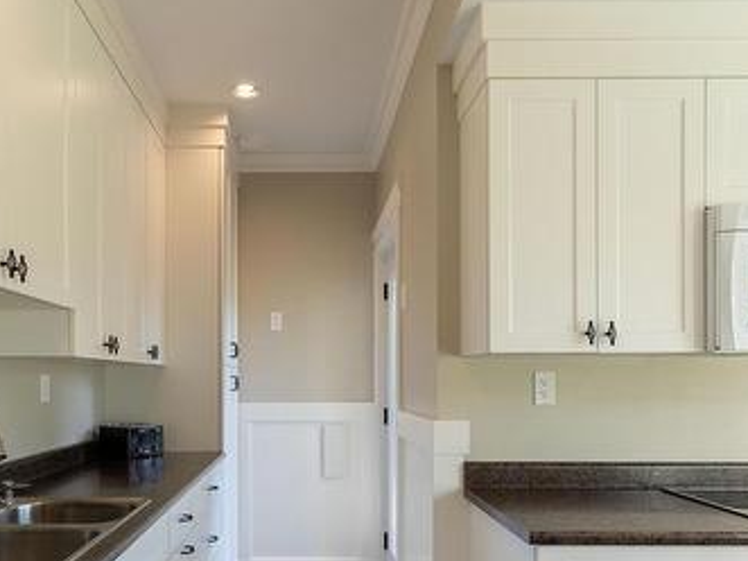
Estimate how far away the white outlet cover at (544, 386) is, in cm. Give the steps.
Endpoints: (544, 370), (544, 406)
Actual size: about 11.9 cm
Apparent size = 406 - 370 = 36 px
Focal length: about 660 px
Depth = focal length * actual size / apparent size = 660 * 11.9 / 36 = 218.2 cm
